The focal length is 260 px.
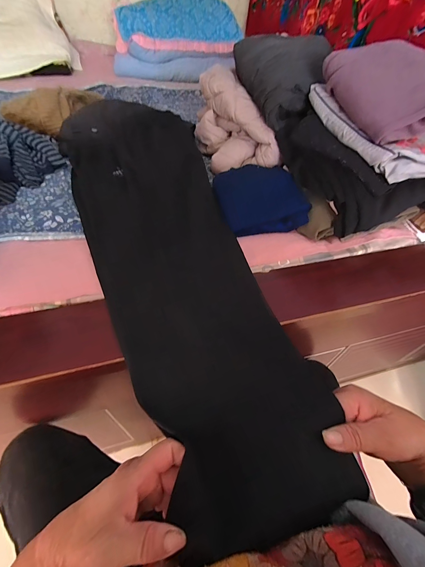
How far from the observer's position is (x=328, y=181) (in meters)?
0.520

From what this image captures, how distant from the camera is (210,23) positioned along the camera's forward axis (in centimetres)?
118.0

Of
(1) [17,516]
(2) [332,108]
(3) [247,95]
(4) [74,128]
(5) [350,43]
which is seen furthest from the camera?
(5) [350,43]

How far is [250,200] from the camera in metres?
0.582

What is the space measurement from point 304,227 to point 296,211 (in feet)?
0.138

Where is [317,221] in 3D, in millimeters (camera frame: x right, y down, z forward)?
(218, -130, 550)

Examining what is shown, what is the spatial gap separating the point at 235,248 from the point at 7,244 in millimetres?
419

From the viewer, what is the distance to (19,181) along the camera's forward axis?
615 mm

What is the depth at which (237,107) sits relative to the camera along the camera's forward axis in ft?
2.175

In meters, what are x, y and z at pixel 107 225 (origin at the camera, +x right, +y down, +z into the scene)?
(-0.210, -0.116, 0.529)

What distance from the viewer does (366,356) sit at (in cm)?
115.4

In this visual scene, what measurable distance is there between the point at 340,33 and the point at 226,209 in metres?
0.903

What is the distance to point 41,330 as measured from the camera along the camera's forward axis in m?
0.512

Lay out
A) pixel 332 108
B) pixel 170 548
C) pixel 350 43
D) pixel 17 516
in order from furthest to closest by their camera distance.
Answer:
pixel 350 43 > pixel 332 108 > pixel 17 516 > pixel 170 548

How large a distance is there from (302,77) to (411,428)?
668 millimetres

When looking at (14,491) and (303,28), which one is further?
(303,28)

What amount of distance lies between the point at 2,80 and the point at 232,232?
1.350 meters

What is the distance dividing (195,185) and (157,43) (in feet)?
3.238

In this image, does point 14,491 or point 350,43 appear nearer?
point 14,491

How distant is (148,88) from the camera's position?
1170 millimetres

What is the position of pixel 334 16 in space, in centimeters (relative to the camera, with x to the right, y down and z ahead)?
(44.4, -97.7, 96.5)

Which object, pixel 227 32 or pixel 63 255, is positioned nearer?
pixel 63 255

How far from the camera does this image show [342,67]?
48.8cm
